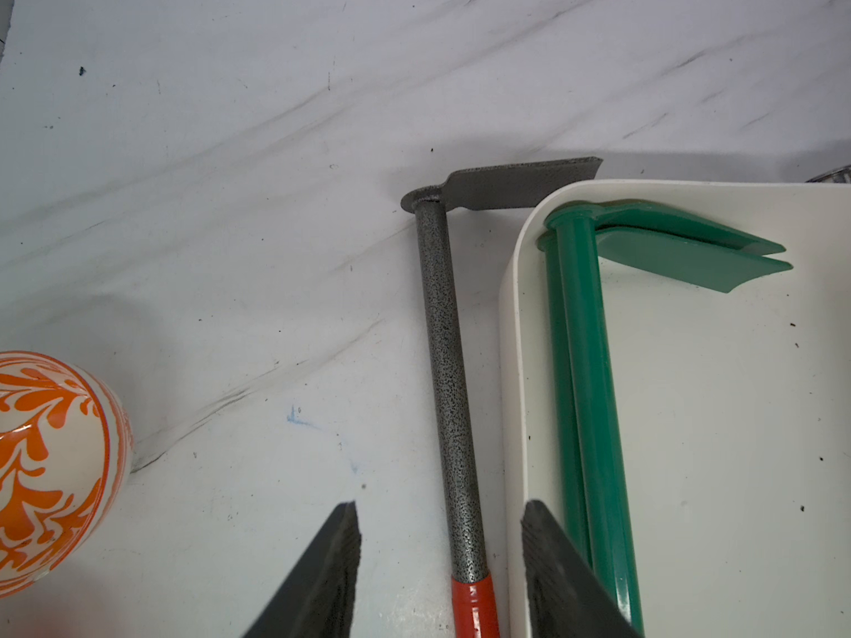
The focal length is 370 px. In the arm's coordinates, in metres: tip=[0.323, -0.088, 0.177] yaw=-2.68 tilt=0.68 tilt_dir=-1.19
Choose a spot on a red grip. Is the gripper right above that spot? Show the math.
Red grip: at (472, 597)
Going straight down, the gripper lands at: (407, 437)
Error right in the image: about 0.038 m
Error up in the image: about -0.083 m
Image right, in the arm's axes = (cos(yaw), sin(yaw)) = (cos(-2.68), sin(-2.68)) = (-0.895, -0.445)
Image up, in the arm's axes = (-sin(yaw), cos(yaw)) = (0.445, -0.895)
Move = error right * image right + error up * image up = 0.038 * (-0.895, -0.445) + (-0.083) * (0.445, -0.895) = (-0.071, 0.057) m
Goal = tip + move = (0.323, -0.088) + (-0.071, 0.057) = (0.252, -0.031) m
Length of the move = sqrt((-0.071)^2 + 0.057^2) = 0.091 m
Lined up (within 0.02 m)? 0.091 >= 0.02, so no
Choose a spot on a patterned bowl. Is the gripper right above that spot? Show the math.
Patterned bowl: at (5, 469)
Going straight down, the gripper lands at: (407, 437)
Error right in the image: about -0.239 m
Error up in the image: about -0.013 m
Image right, in the arm's axes = (cos(yaw), sin(yaw)) = (cos(-2.68), sin(-2.68)) = (-0.895, -0.445)
Image up, in the arm's axes = (-sin(yaw), cos(yaw)) = (0.445, -0.895)
Move = error right * image right + error up * image up = -0.239 * (-0.895, -0.445) + (-0.013) * (0.445, -0.895) = (0.208, 0.118) m
Goal = tip + move = (0.323, -0.088) + (0.208, 0.118) = (0.531, 0.030) m
Length of the move = sqrt(0.208^2 + 0.118^2) = 0.239 m
Lined up (within 0.02 m)? 0.239 >= 0.02, so no
